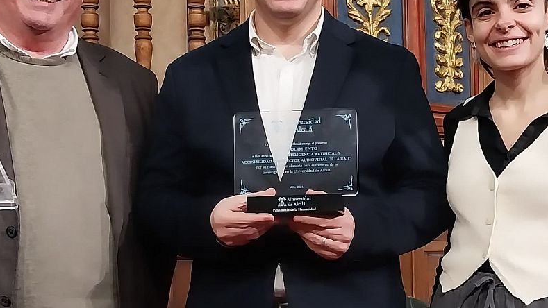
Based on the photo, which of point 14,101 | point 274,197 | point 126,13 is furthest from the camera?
point 126,13

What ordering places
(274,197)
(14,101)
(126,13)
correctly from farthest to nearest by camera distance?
(126,13)
(14,101)
(274,197)

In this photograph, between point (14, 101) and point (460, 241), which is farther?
point (14, 101)

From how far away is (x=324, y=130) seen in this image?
1.58 meters

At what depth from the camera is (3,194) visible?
164cm

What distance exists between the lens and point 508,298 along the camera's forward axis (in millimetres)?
1676

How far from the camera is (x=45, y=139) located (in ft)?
6.82

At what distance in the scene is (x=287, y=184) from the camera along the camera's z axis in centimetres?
160

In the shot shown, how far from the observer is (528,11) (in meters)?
1.76

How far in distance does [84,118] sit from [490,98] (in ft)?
2.77

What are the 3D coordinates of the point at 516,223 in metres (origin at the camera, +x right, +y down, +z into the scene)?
(0.42, 0.12, 1.70)

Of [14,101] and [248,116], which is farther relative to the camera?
[14,101]

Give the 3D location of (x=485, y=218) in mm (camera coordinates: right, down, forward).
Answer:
(373, 114, 1726)

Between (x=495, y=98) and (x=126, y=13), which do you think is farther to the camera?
(x=126, y=13)

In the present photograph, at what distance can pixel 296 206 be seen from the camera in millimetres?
1579

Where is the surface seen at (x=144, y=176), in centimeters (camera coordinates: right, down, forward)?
(-25, 4, 191)

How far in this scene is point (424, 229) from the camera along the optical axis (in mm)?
1771

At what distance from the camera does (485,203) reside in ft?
5.69

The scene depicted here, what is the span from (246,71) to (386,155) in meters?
0.30

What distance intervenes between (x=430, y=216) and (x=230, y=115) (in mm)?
405

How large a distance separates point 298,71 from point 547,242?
21.6 inches

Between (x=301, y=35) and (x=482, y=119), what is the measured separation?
0.37 m

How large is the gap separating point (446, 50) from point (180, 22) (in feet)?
9.66
